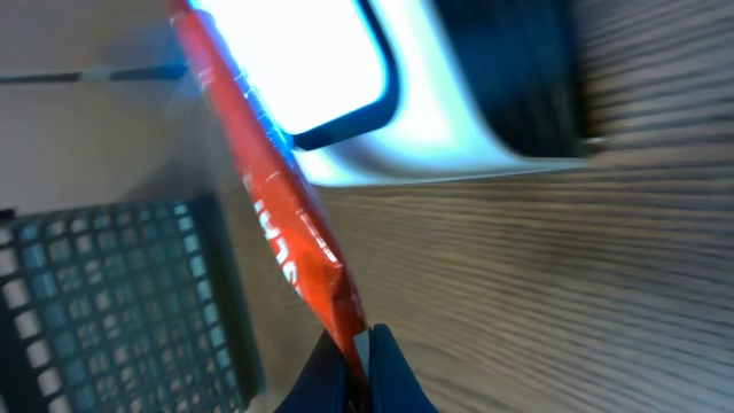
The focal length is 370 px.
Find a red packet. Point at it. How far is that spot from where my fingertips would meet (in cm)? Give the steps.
Where the fingertips would meet: at (362, 341), depth ≈ 9.5 cm
Red packet: at (306, 252), depth ≈ 7.8 cm
Forward = object depth - fingertip depth = 7.8 - 9.5 = -1.7 cm
Right of the fingertips ≈ -1.2 cm
Down from the fingertips ≈ -2.5 cm
Distance = √(forward² + right² + down²) = √((-1.7)² + (-1.2)² + (-2.5)²) = 3.3 cm
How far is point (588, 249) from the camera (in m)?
0.117
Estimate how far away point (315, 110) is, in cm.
10.0
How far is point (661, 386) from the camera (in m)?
0.109
